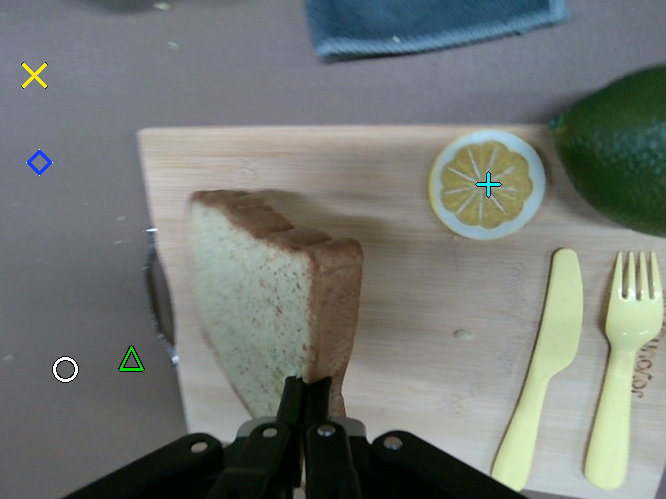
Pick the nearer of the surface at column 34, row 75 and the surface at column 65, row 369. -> surface at column 34, row 75
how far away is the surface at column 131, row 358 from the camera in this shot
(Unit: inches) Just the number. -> 12.7
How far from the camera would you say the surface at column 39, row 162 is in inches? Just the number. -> 11.0
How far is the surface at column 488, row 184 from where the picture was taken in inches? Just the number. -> 8.3
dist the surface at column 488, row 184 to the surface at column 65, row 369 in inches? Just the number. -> 14.4
